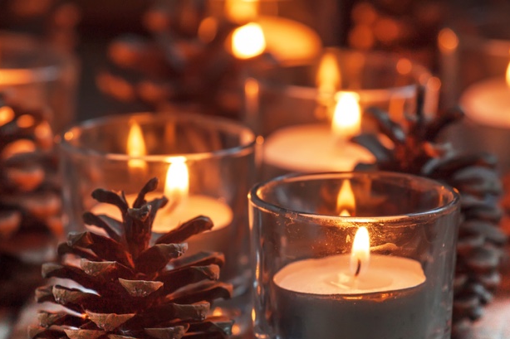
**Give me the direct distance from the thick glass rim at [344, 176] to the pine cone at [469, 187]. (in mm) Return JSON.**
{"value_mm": 42}

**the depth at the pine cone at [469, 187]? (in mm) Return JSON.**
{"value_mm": 408}

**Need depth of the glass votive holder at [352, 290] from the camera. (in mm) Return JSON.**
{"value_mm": 364}

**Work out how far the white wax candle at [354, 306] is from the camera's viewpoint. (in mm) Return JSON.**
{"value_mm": 359}

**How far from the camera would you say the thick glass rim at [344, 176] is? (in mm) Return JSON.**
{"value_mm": 388}

